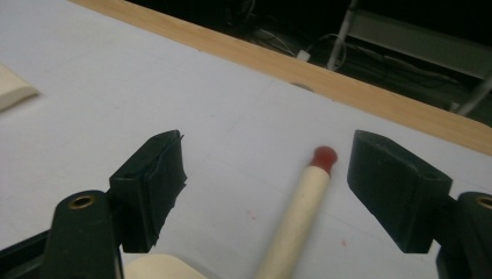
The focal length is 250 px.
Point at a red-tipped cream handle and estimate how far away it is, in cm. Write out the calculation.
Position in the image: (282, 254)
Edge pixels: (286, 210), (311, 222)
Size in pixels = sqrt((311 - 286)^2 + (222 - 210)^2) = 28 px
Real size ≈ 2.0 cm
Depth = focal length * real size / size in pixels = 250 * 2.0 / 28 = 17.9 cm
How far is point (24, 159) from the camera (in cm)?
22.0
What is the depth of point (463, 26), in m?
1.185
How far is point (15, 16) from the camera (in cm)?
39.1
